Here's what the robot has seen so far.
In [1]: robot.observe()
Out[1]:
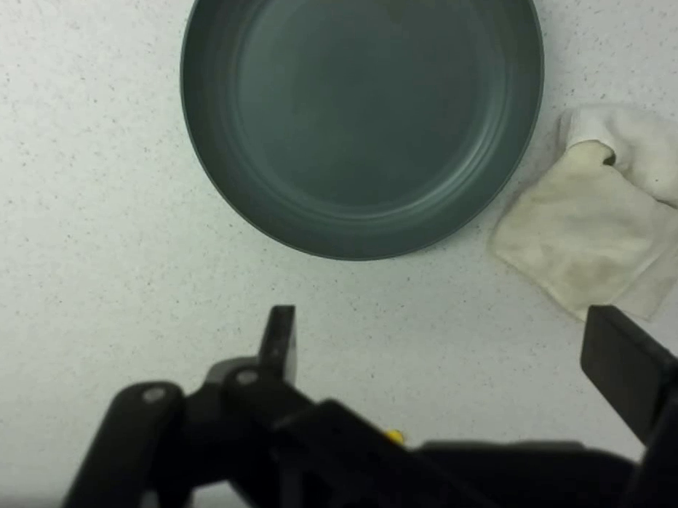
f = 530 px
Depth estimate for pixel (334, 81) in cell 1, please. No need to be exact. 40 cm.
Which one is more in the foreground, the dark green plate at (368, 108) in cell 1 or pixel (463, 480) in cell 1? Pixel (463, 480) in cell 1.
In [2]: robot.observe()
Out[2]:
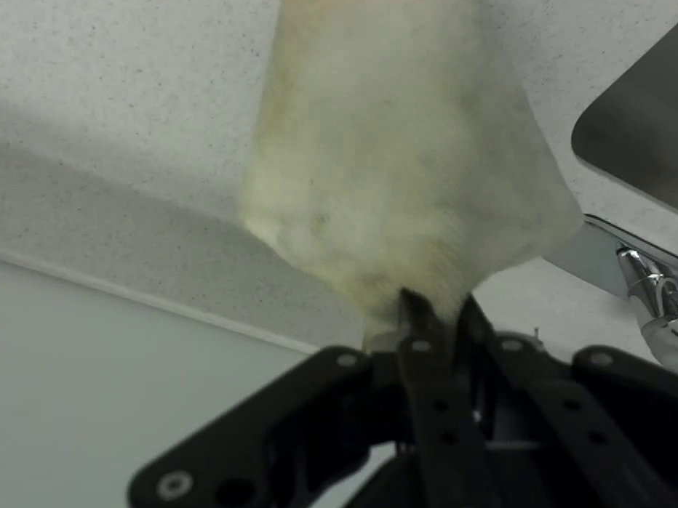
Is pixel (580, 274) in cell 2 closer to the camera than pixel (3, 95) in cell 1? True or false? False.
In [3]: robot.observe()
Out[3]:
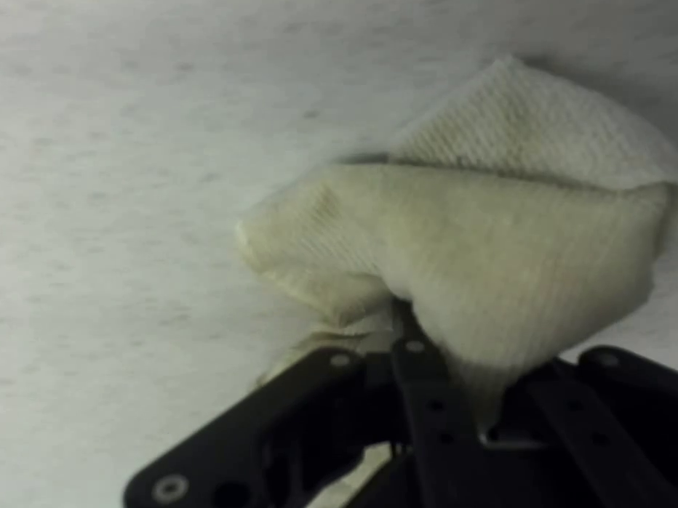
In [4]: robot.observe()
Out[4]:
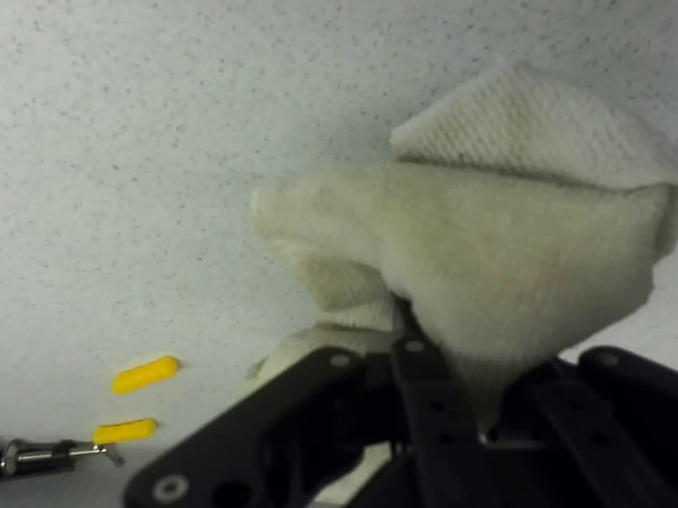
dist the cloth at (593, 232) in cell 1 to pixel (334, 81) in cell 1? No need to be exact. 24 cm.
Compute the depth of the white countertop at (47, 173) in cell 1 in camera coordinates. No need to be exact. 43 cm.
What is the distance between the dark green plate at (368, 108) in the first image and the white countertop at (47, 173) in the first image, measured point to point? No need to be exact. 26 cm.
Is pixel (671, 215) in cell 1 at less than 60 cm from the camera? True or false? True.
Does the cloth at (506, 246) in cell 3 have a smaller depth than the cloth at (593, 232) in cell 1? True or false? True.
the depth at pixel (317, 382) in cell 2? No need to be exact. 11 cm.
